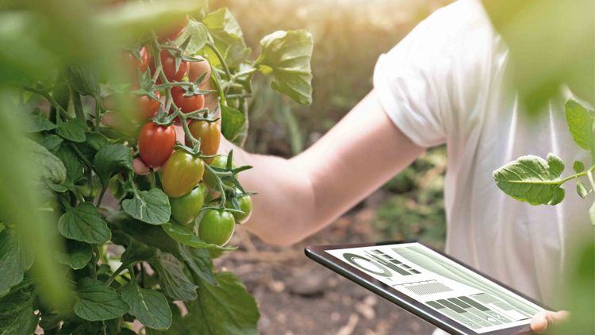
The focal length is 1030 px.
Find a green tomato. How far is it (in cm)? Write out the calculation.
Location: (181, 173)
Opposite edges: (167, 194), (193, 155)
Size in pixels = sqrt((193 - 167)**2 + (194 - 155)**2) = 47 px
Actual size ~ 4.9 cm
Distance = focal length * actual size / size in pixels = 1030 * 4.9 / 47 = 107.4 cm
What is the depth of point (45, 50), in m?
0.516
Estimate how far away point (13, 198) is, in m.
0.515
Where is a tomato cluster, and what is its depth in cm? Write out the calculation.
Location: (198, 142)
Opposite edges: (144, 47), (224, 244)
Size in pixels = sqrt((224 - 144)**2 + (244 - 47)**2) = 213 px
Actual size ~ 22.9 cm
Distance = focal length * actual size / size in pixels = 1030 * 22.9 / 213 = 110.7 cm
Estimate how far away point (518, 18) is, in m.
0.518
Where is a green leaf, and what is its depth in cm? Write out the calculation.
Location: (531, 179)
Opposite edges: (493, 178), (560, 179)
Size in pixels = sqrt((560 - 493)**2 + (179 - 178)**2) = 67 px
Actual size ~ 6.4 cm
Distance = focal length * actual size / size in pixels = 1030 * 6.4 / 67 = 98.4 cm
